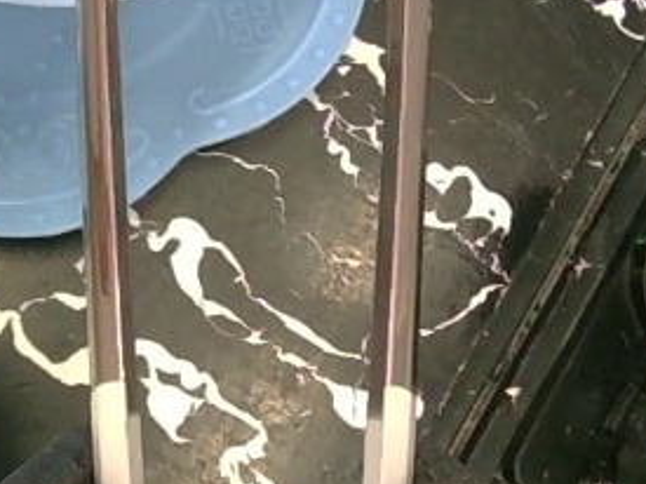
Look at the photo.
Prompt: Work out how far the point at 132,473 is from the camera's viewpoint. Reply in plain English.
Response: Maybe 12.2 cm.

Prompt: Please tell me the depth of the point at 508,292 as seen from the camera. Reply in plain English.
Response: It's roughly 35.0 cm from the lens.

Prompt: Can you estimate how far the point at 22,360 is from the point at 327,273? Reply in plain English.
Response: Estimated: 10.1 cm.

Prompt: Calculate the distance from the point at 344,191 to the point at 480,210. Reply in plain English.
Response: 4.9 cm or so.

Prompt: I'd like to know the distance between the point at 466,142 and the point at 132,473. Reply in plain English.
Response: Close to 24.9 cm.

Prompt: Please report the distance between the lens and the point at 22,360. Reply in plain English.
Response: Its depth is about 30.3 cm.

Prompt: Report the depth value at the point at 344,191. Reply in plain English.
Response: That's 33.7 cm.

